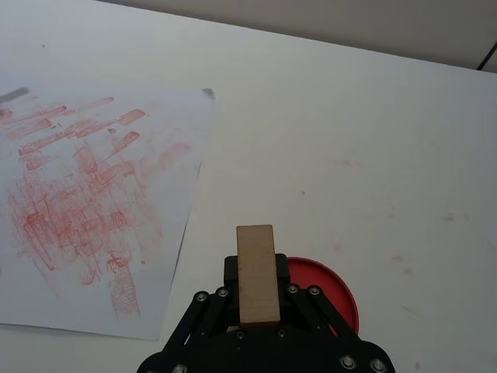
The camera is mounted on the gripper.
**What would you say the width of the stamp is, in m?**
0.018

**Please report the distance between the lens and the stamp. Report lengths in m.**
0.142

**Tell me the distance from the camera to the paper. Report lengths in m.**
0.215

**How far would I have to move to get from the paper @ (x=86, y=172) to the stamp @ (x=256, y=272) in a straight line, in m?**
0.148

